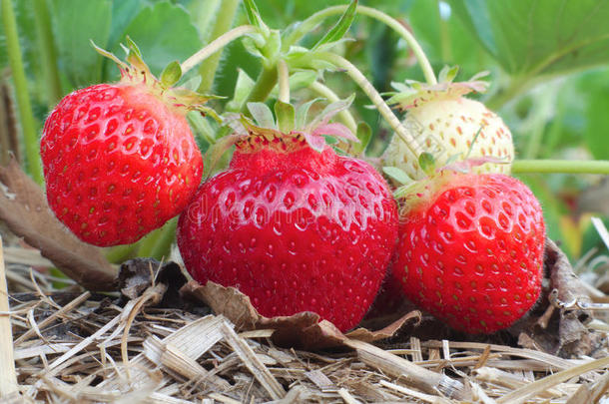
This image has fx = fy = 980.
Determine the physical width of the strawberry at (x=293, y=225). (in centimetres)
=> Around 3.7 centimetres
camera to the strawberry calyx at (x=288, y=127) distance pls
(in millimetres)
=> Around 168 millimetres
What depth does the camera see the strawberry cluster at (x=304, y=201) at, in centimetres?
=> Around 16.3 centimetres
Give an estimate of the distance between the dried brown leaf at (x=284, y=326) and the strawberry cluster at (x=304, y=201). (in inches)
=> Around 0.8 inches
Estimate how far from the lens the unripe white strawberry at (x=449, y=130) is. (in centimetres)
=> Around 18.4 centimetres
